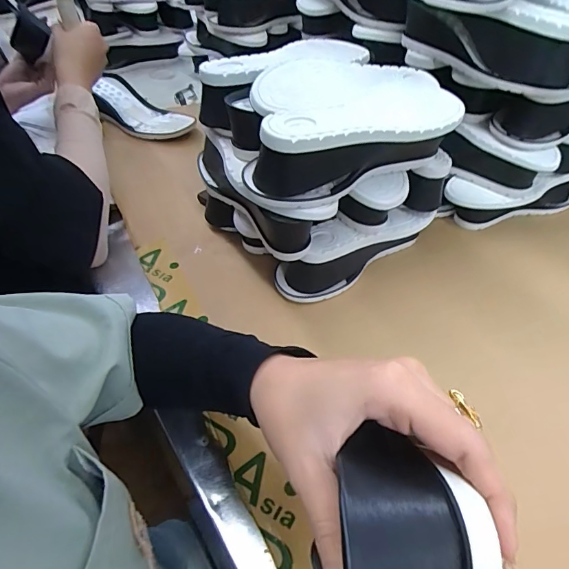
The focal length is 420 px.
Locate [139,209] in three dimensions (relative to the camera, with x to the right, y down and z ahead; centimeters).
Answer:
(-21.9, -11.3, 64.1)

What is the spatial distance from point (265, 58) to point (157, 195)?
27.5 cm

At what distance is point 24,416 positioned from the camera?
0.253 m

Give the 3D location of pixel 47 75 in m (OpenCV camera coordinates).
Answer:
(-0.414, -0.364, 0.742)

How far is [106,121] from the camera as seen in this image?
2.566 feet

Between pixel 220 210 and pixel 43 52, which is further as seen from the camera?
pixel 43 52

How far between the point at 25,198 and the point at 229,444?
1.211 feet

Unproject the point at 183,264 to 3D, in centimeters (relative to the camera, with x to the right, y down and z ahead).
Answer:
(-13.4, -2.6, 56.4)

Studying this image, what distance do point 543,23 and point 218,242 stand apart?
0.452m

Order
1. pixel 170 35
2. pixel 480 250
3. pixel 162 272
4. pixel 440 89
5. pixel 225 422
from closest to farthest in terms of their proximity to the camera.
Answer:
pixel 225 422 → pixel 440 89 → pixel 162 272 → pixel 480 250 → pixel 170 35

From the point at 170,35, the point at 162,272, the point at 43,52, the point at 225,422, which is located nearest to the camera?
the point at 225,422

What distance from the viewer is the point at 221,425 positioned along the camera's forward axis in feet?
1.334

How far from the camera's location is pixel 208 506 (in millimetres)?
368

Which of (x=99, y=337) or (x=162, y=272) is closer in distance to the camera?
(x=99, y=337)

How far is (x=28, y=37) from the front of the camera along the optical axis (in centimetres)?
68.5

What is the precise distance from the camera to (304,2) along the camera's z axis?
0.721 meters

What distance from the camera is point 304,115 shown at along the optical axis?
1.317 ft

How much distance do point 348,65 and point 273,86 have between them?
10.7 cm

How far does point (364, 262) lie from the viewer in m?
0.538

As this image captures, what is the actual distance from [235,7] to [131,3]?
1.098 ft

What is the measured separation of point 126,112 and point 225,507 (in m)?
0.703

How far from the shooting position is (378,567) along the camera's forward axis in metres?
0.156

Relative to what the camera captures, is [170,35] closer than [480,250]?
No
